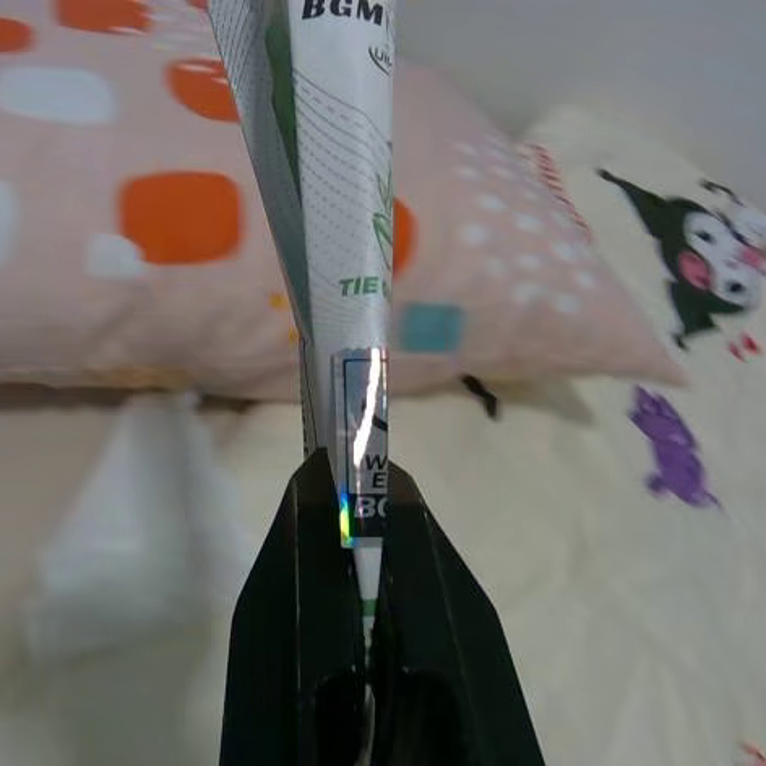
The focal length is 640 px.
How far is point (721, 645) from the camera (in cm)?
43.2
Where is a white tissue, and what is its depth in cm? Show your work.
Position in the image: (150, 552)
Opposite edges: (48, 546), (234, 488)
Size in pixels = √((234 − 48)² + (546 − 488)²) = 195 px
Real size ≈ 8.9 cm
Depth = focal length × real size ÷ size in pixels = 640 × 8.9 ÷ 195 = 29.2 cm
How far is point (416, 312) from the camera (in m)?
0.342
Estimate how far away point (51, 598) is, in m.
0.265
